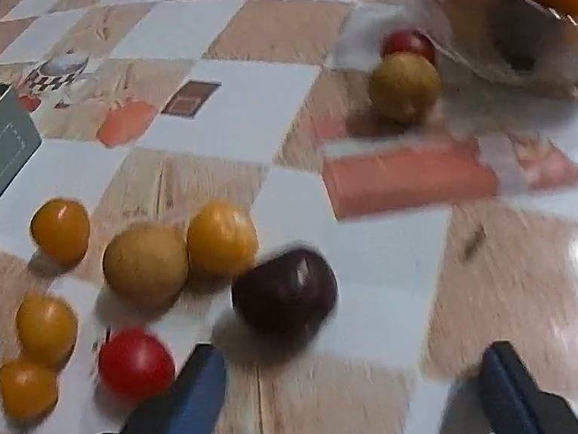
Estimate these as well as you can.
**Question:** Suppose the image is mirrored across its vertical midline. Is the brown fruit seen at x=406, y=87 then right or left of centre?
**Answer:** left

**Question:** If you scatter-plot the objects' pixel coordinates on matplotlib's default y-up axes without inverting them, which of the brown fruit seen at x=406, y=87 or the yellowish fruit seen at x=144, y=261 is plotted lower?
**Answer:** the brown fruit

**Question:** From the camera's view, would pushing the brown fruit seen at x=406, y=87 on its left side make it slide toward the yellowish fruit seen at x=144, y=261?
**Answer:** no

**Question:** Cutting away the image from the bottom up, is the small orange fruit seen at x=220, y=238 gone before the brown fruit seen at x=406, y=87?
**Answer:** yes

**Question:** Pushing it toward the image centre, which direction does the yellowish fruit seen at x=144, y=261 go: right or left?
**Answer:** right

